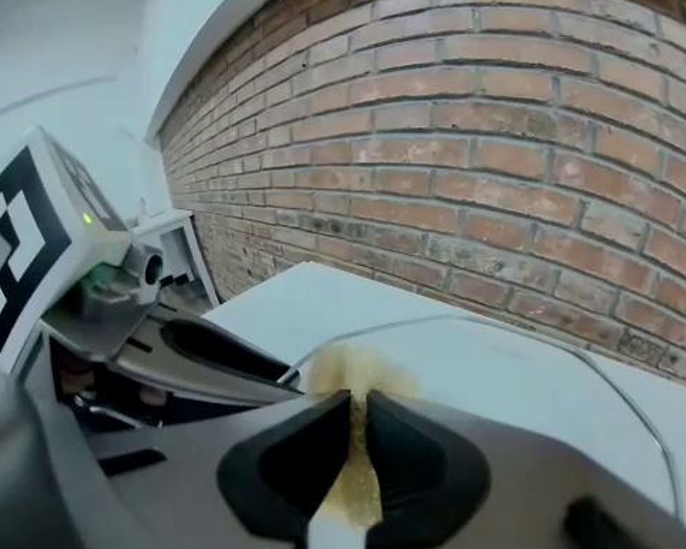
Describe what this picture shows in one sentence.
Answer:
A gripper with black fingertips pinches a soft yellow item above a white table with a thin cable on it, next to a red brick wall, while another device bearing a black-and-white marker is seen on the left.
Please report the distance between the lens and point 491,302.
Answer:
about 35.0 centimetres
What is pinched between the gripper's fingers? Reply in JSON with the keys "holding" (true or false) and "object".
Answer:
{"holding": true, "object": "yellow sponge-like item"}
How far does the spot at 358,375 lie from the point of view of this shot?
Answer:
about 11.8 centimetres
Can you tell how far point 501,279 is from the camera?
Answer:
about 32.5 centimetres
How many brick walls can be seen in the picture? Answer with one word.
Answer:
One
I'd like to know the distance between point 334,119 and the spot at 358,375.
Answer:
about 49.8 centimetres
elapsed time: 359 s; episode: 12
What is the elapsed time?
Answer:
359 seconds
